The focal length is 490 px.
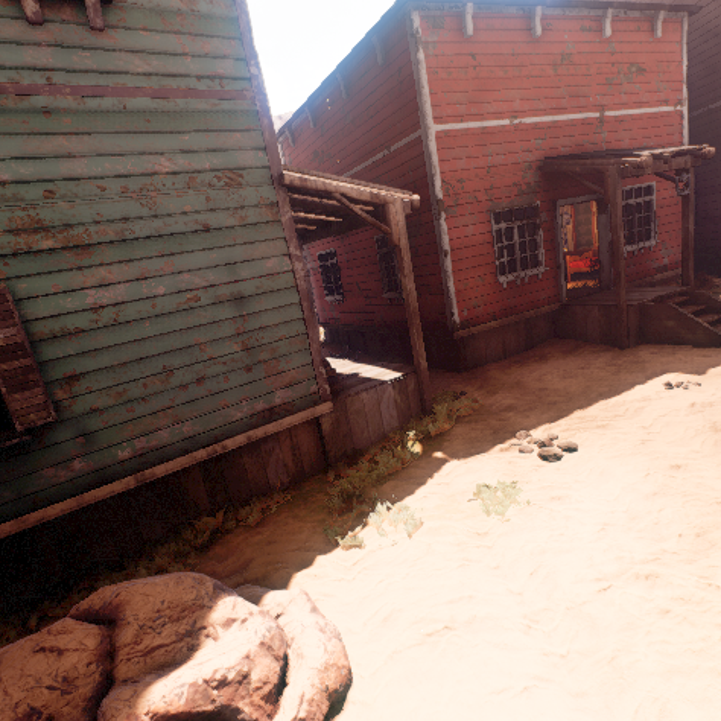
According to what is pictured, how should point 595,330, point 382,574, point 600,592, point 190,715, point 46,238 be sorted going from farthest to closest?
point 595,330 > point 46,238 > point 382,574 > point 600,592 > point 190,715

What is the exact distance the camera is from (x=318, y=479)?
688 cm

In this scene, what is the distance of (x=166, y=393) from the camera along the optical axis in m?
5.76

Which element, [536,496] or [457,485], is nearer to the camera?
[536,496]

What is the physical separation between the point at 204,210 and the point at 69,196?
140 cm

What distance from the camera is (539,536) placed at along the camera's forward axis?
466 centimetres

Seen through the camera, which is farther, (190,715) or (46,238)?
(46,238)

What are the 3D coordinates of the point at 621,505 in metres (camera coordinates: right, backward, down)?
(2.66, -4.87, 1.50)

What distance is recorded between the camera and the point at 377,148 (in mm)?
11525

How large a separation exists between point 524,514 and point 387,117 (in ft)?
29.6

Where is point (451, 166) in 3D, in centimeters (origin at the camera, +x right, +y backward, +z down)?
(181, -1015, -385)

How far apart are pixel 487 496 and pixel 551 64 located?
10023 mm

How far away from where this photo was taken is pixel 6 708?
8.40 ft

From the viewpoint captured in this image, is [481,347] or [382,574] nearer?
[382,574]

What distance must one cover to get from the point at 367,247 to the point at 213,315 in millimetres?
7679

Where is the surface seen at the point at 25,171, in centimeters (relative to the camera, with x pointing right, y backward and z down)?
(-328, -491, -183)

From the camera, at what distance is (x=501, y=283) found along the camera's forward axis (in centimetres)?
1103

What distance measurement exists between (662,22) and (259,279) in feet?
41.3

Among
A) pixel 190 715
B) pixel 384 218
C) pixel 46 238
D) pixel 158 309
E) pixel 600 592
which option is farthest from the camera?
pixel 384 218

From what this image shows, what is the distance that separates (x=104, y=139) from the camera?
5.32 metres

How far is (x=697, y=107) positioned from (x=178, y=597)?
1830 centimetres

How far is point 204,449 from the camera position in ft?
19.5

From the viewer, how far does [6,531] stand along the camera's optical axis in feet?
15.7
